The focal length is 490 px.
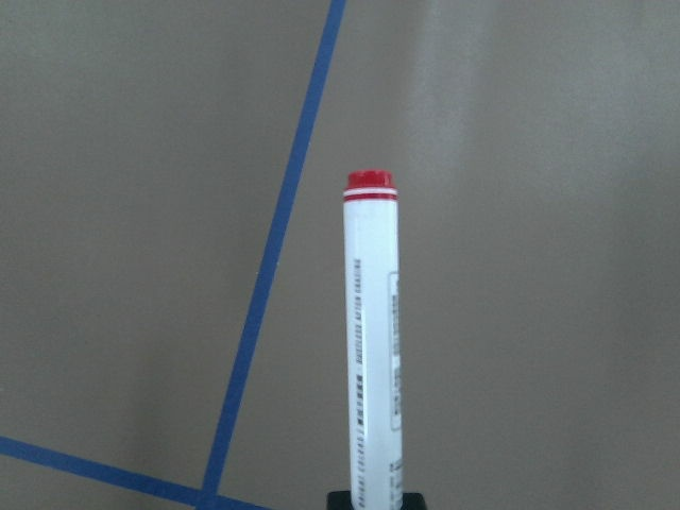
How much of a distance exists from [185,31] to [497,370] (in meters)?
0.293

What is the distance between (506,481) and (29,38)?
40.9 cm

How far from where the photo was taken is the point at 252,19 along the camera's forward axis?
0.321 meters

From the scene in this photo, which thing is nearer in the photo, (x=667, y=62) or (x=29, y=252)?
(x=29, y=252)

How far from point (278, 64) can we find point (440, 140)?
11.5cm

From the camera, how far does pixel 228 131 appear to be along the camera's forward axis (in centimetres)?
31.4

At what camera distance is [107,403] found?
294 mm

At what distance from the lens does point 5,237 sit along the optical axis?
30.4 cm

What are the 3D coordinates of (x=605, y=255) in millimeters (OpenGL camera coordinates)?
(168, 1, -312)

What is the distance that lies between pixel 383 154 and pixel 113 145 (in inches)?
6.73

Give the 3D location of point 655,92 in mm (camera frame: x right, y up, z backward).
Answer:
(209, 109, -325)

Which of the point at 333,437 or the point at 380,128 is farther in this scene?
the point at 380,128

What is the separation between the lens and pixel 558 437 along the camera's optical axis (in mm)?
300

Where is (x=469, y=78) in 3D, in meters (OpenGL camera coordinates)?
(0.084, 0.117, -0.322)

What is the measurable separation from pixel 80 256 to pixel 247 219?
4.11 inches

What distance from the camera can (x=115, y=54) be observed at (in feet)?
1.040

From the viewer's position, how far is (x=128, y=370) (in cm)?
29.7

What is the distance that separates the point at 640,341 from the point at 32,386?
1.220 ft

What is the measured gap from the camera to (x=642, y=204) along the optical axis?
0.317 metres

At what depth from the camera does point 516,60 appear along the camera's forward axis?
0.324m
